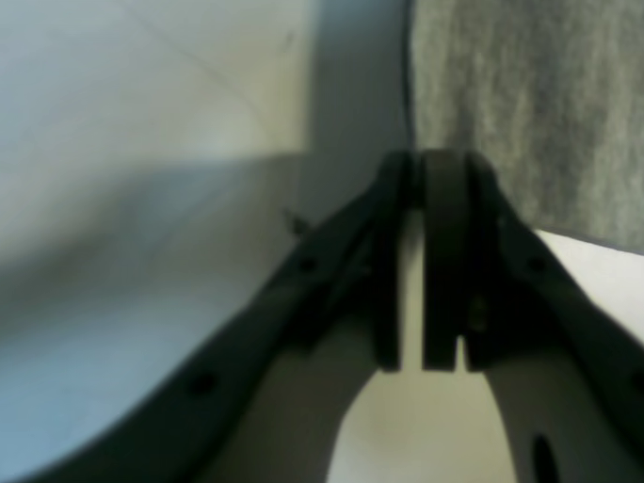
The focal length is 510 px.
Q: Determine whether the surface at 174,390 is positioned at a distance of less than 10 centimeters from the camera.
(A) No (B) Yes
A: B
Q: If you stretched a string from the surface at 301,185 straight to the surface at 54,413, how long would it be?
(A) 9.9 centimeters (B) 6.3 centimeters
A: B
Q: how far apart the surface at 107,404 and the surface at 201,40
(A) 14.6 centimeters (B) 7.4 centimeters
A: B
